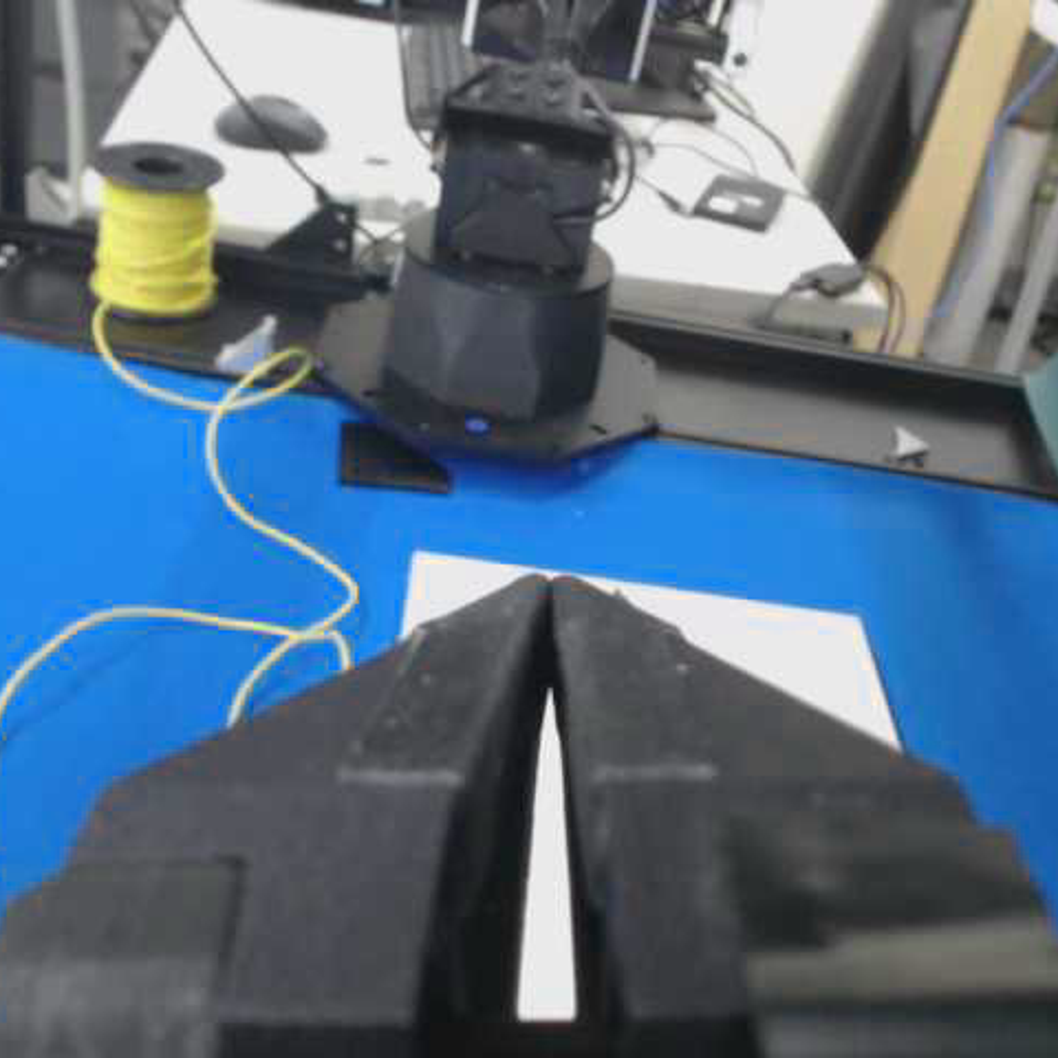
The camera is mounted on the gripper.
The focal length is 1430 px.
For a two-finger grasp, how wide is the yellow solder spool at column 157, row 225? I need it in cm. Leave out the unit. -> 6.2
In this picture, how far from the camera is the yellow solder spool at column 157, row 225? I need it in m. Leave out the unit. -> 0.776
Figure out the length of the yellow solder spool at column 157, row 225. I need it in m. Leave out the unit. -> 0.100
